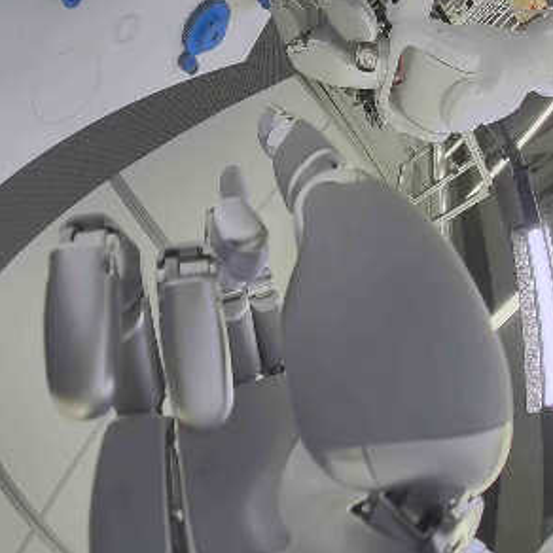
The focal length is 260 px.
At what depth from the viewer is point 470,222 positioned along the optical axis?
2319 millimetres

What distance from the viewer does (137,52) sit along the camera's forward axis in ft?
0.650

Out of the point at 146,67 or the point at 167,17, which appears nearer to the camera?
the point at 167,17

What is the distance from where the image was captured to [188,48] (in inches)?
9.27

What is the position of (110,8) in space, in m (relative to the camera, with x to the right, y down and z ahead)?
(-0.139, -0.159, 0.133)

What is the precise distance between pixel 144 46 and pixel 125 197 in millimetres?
850

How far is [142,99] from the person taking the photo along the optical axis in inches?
10.86

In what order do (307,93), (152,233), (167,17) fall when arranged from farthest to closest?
(307,93)
(152,233)
(167,17)

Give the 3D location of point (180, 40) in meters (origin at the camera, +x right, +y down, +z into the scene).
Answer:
(-0.119, -0.212, 0.235)

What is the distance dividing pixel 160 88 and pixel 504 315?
1.867 metres

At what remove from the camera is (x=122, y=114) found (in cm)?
26.5

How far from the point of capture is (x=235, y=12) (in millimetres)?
260

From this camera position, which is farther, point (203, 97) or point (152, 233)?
point (152, 233)

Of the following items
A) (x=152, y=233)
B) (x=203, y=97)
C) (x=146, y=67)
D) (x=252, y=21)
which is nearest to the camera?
(x=146, y=67)

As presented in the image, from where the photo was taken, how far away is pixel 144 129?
0.339 meters

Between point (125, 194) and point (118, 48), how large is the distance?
86.5 centimetres

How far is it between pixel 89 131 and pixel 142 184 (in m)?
0.806

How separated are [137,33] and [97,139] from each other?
13.2cm

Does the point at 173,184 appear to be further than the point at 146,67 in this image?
Yes

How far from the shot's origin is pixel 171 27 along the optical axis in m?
0.205

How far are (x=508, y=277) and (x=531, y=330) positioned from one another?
2.228m

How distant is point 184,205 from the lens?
1061mm

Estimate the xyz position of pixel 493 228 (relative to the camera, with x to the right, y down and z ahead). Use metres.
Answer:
(2.328, -0.330, 2.117)
